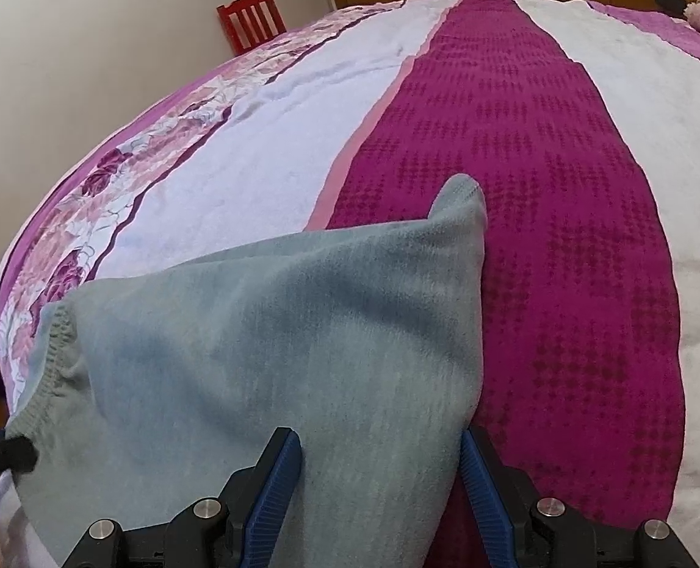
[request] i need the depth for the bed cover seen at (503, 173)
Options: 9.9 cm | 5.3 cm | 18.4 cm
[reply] 18.4 cm
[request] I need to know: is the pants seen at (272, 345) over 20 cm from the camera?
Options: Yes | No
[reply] No
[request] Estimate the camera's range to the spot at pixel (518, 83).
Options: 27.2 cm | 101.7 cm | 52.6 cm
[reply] 27.2 cm
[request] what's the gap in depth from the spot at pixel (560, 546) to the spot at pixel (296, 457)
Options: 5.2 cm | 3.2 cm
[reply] 5.2 cm
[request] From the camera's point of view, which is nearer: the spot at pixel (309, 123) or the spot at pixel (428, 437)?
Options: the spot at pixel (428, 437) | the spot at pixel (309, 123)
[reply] the spot at pixel (428, 437)
